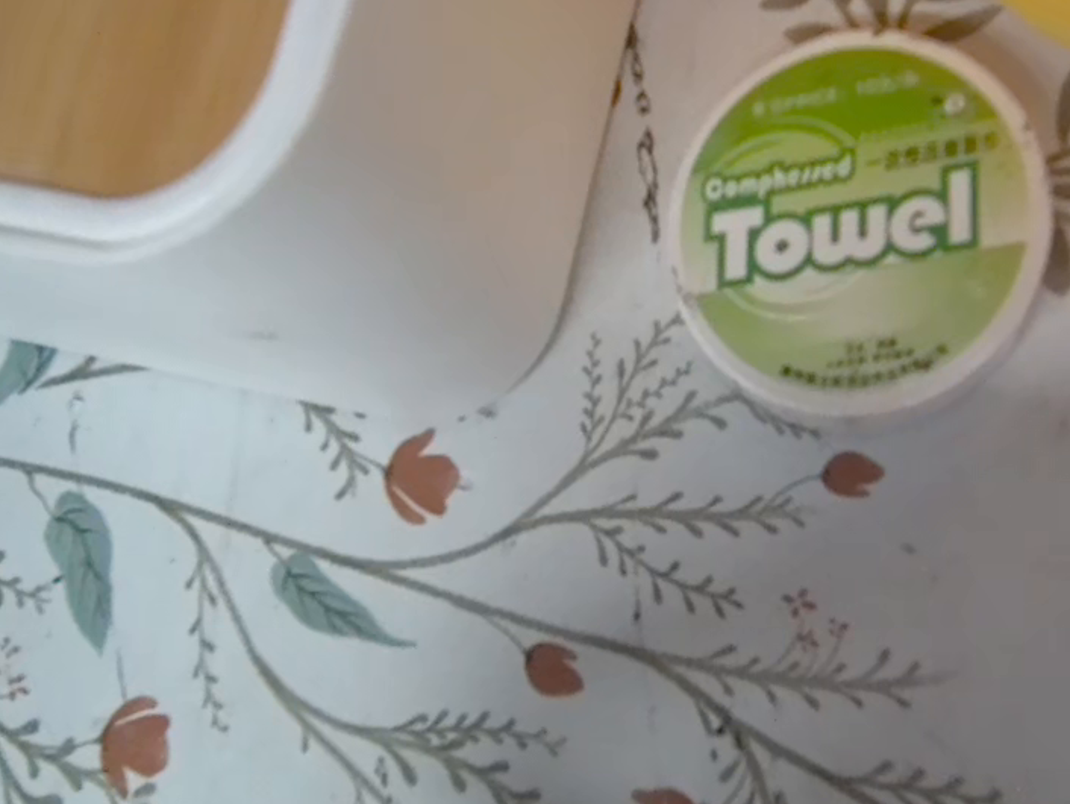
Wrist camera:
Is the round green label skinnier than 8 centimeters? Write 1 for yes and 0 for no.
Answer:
1
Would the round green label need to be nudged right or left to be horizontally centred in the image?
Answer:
left
